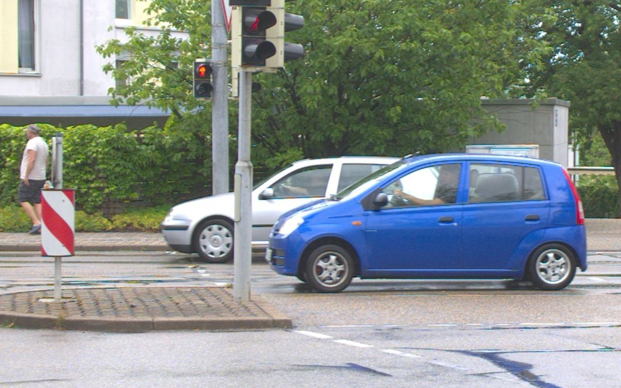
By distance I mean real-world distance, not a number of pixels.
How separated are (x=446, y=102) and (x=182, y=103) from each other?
5.07 m

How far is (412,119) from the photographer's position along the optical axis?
2792cm

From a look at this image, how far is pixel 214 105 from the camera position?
28.4 meters

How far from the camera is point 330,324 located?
15253 mm

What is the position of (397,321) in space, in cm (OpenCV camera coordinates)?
(78, 113, 1548)

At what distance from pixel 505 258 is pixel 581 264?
2.72 feet

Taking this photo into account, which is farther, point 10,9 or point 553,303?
point 10,9

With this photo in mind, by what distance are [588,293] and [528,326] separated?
323 centimetres

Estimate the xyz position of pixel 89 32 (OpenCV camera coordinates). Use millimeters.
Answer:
(-5874, -4265, 45974)

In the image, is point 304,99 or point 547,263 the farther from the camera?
point 304,99

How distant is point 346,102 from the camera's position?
2779 cm

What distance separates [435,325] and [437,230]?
9.11 feet

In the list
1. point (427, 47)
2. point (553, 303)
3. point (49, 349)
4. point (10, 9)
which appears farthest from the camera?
point (10, 9)

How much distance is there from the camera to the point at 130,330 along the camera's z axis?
565 inches

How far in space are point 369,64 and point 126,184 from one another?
181 inches

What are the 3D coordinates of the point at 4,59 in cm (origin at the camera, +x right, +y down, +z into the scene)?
(-770, -336, 4363)

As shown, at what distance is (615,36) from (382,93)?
28869 millimetres

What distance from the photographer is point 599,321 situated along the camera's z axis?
15.5m

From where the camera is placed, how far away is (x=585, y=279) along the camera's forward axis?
59.8 feet

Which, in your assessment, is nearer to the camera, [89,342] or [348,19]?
[89,342]

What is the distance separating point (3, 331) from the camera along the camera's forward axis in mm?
14926

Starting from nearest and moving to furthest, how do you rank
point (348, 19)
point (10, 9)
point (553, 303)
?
point (553, 303)
point (348, 19)
point (10, 9)

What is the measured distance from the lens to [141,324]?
47.8 feet
